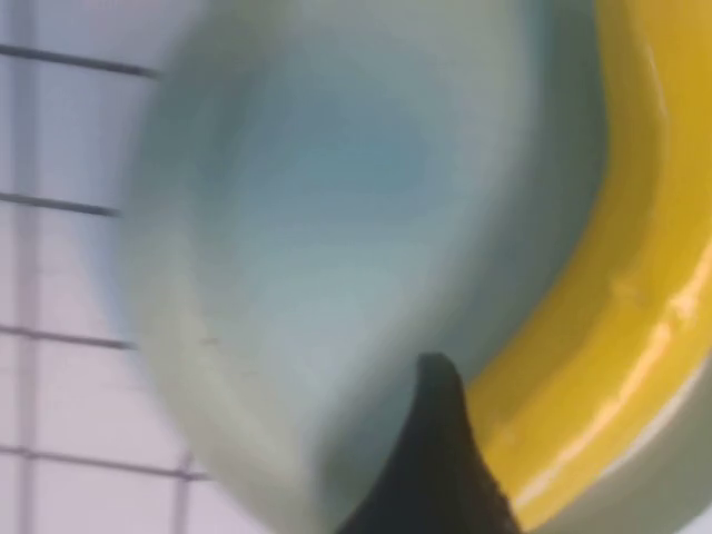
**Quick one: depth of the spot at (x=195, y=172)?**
194 mm

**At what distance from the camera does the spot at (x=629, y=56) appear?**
165 mm

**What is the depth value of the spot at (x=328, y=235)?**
200 mm

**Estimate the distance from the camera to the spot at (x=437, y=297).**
204 mm

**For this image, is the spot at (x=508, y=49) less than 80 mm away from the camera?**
no

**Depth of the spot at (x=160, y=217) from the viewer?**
192 mm

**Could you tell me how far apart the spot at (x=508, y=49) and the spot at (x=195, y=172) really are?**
95 mm

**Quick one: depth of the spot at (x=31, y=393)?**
213 mm

